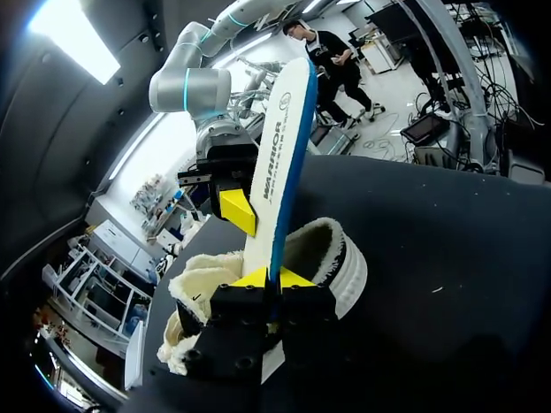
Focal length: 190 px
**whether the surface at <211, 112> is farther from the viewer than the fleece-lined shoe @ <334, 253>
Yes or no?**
yes

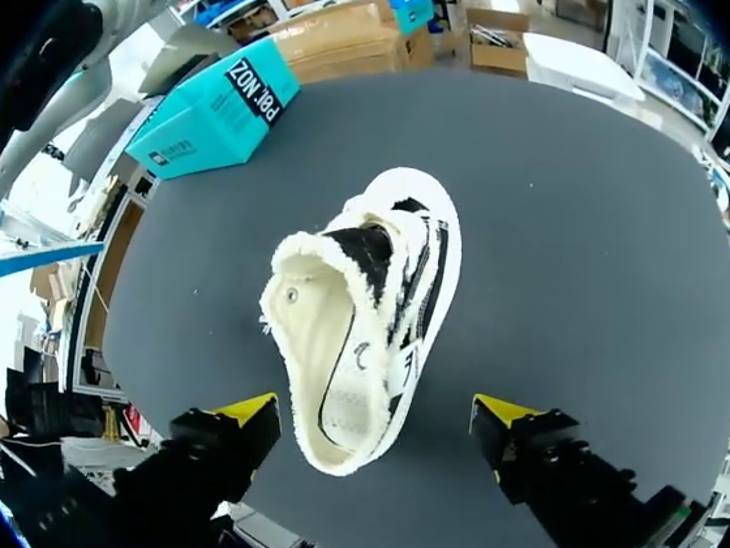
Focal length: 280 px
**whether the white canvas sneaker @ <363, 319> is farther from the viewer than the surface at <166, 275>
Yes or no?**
no

